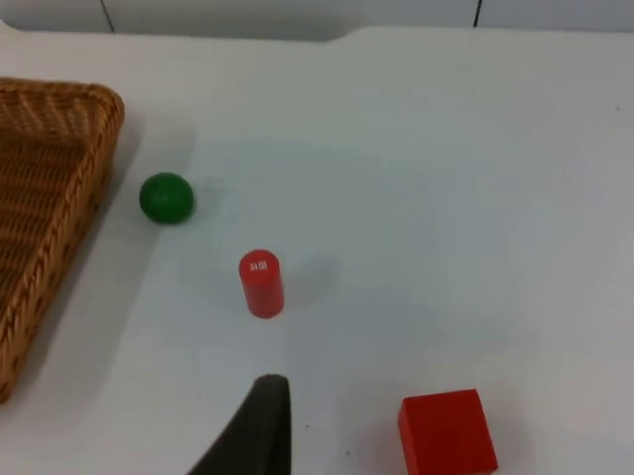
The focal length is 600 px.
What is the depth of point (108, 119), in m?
0.515
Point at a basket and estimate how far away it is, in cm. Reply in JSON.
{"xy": [60, 128], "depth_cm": 55.4}
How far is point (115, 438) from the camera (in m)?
0.430
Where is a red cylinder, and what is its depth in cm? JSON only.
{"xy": [261, 272], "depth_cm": 42.6}
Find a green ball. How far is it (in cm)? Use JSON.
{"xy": [165, 197], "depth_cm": 50.0}
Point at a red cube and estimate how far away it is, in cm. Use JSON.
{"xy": [446, 437], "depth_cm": 37.1}
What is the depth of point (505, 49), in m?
0.630
